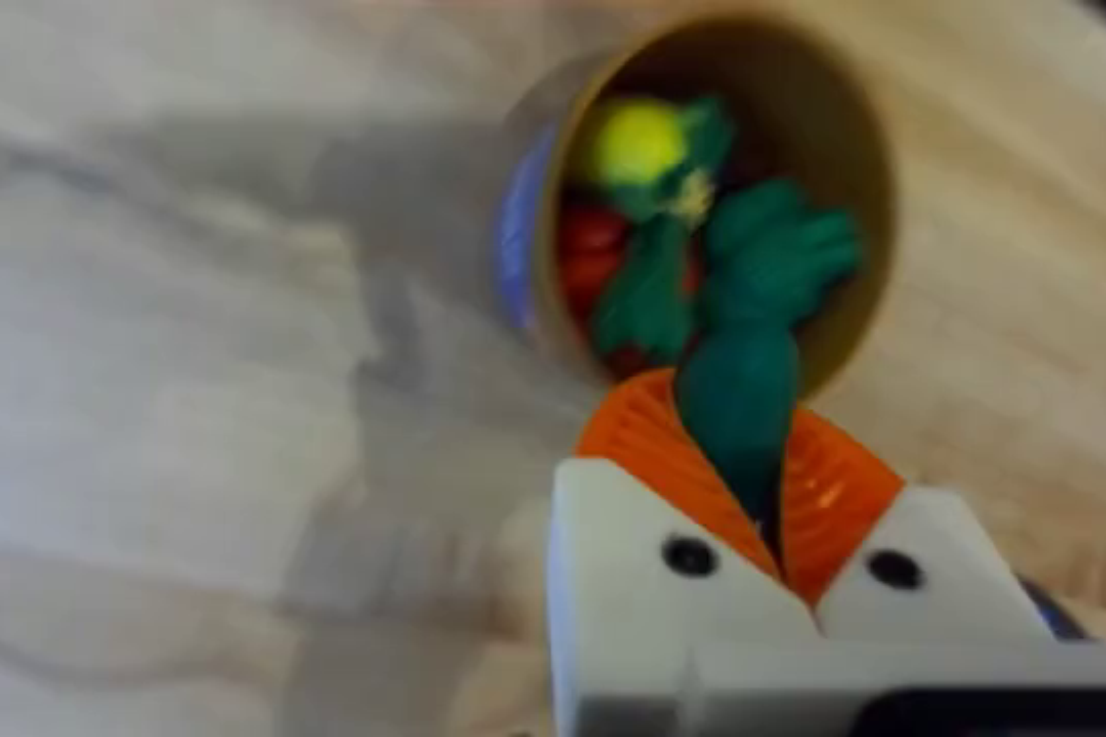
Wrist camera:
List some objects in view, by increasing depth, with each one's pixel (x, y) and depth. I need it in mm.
- yellow ball: [621, 142], 235 mm
- cylindrical cardboard container: [797, 107], 275 mm

